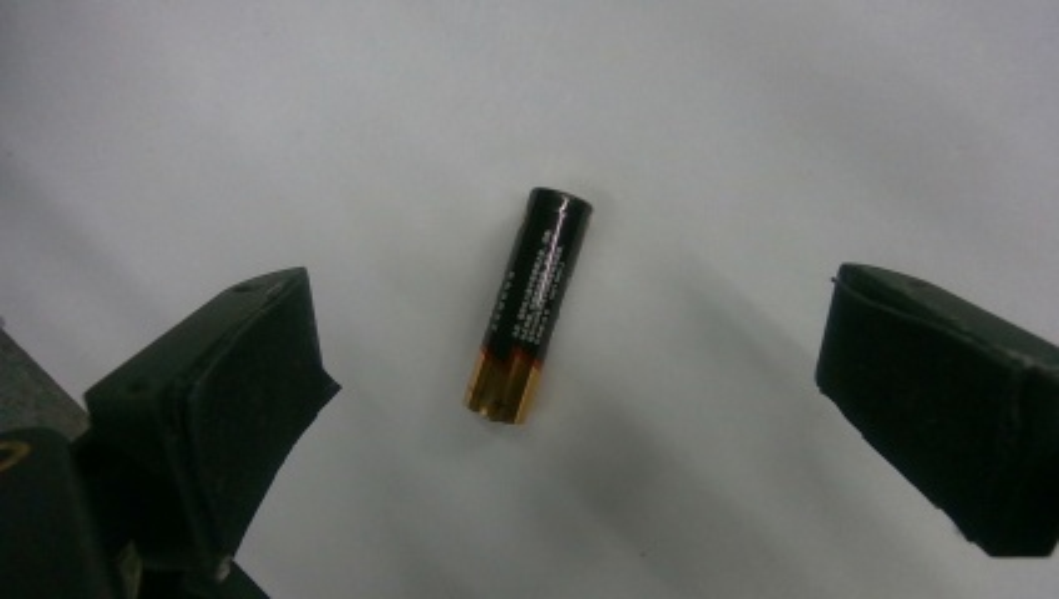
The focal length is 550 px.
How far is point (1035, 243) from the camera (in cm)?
11.6
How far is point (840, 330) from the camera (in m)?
0.086
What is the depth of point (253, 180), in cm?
13.3
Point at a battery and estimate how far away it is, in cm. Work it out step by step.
Position in the image: (505, 378)
Opposite edges: (492, 417), (564, 194)
Size in pixels = √((564 − 492)² + (417 − 194)²) = 234 px
Real size ≈ 4.9 cm
Distance from the camera = focal length × real size / size in pixels = 550 × 4.9 / 234 = 11.5 cm
